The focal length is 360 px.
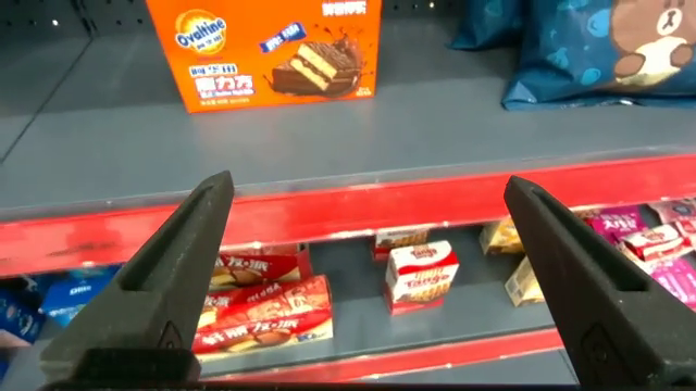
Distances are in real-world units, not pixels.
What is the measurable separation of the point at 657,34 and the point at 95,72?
516 mm

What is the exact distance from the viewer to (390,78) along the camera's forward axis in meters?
0.37

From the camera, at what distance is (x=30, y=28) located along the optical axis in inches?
16.28

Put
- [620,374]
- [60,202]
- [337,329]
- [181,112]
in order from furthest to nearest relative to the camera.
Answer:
[337,329]
[181,112]
[60,202]
[620,374]

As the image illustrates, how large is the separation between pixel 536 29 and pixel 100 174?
38.1 cm

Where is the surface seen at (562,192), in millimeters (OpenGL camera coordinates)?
(173, 1, -288)

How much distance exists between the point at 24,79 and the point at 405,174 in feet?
1.29

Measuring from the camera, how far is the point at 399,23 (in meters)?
0.46

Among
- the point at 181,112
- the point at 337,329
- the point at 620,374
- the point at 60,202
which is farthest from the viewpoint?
the point at 337,329

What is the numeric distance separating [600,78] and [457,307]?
436 millimetres

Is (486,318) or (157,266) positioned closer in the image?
(157,266)

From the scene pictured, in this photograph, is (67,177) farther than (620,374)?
Yes

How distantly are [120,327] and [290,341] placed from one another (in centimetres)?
54.0

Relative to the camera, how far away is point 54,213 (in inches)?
9.85

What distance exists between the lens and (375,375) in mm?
589

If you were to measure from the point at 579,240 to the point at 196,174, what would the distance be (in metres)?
0.25

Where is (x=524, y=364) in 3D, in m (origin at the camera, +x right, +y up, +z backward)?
(0.304, -0.294, -0.612)

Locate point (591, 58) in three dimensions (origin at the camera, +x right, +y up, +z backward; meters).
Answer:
(0.200, 0.111, -0.292)

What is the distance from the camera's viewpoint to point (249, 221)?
266 mm

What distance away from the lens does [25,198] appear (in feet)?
0.84

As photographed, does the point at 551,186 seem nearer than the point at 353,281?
Yes

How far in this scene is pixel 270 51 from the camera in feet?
0.97

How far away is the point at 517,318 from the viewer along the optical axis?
0.61m
